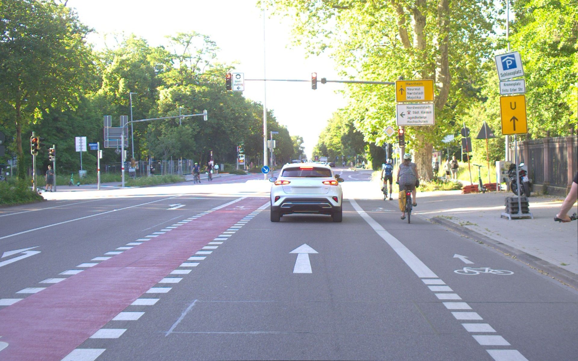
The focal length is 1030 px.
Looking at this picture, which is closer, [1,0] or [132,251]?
[132,251]

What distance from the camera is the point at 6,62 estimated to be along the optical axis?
1644 inches

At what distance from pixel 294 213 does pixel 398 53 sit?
118 feet

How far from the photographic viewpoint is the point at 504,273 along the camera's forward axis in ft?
45.1

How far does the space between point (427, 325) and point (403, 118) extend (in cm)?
4349

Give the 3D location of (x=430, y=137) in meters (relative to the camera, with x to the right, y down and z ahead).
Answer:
(7.34, -1.98, 52.64)

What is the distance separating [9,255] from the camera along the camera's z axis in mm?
16668

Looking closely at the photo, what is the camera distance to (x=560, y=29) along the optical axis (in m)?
32.9

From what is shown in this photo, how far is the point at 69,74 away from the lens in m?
46.6

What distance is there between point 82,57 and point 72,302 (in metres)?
37.7

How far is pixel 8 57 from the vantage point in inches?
1561

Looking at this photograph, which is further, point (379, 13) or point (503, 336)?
point (379, 13)

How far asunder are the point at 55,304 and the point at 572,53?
26.4 meters

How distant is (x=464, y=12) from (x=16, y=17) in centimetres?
2293

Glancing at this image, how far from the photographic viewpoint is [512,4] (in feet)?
163

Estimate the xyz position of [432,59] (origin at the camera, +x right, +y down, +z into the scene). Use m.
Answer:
(7.08, -5.72, 50.34)

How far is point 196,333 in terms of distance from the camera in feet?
29.4

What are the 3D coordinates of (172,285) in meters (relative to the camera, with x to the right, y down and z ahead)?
(-1.38, 1.30, 12.37)

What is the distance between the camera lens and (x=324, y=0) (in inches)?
1942

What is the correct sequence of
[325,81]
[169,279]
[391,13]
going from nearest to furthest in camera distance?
[169,279], [325,81], [391,13]

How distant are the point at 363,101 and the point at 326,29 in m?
5.17

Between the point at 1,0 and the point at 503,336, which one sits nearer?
the point at 503,336

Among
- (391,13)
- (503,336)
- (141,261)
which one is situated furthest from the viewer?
(391,13)
